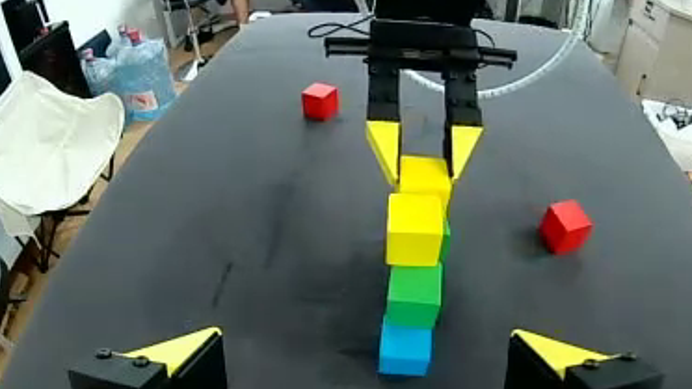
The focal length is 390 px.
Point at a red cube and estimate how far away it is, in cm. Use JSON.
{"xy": [566, 226], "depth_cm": 28.5}
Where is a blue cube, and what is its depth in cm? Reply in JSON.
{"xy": [406, 347], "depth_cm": 21.9}
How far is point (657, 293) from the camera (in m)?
0.263
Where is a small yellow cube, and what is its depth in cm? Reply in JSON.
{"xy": [423, 174], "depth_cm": 24.3}
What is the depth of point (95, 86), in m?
1.573
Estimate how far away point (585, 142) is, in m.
0.417
